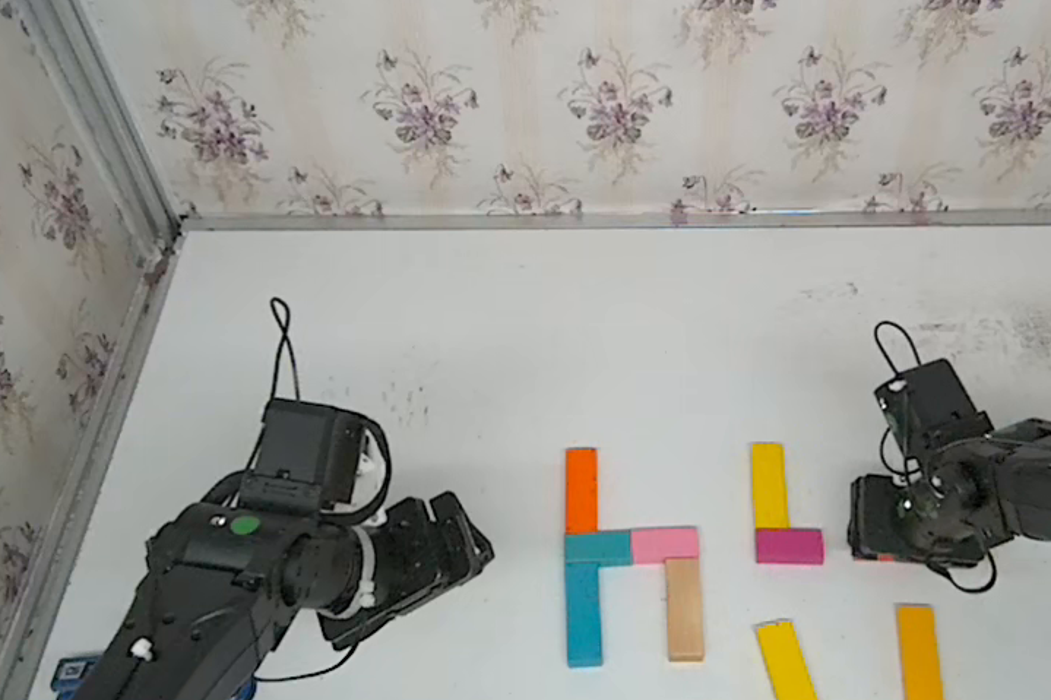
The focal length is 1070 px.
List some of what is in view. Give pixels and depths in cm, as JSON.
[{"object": "yellow short wooden block", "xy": [771, 469], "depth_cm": 101.2}, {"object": "amber long wooden block", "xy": [924, 674], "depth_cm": 88.9}, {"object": "natural beige wooden block", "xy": [684, 580], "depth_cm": 93.9}, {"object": "magenta wooden block", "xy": [771, 545], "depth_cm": 96.1}, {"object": "orange wooden block", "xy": [582, 463], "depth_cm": 101.3}]
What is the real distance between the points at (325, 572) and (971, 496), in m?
0.416
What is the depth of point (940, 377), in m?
0.796
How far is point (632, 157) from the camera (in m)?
1.212
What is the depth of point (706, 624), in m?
0.922
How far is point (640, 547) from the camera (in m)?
0.956
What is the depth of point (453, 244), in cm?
125.3
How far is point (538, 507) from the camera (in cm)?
99.3
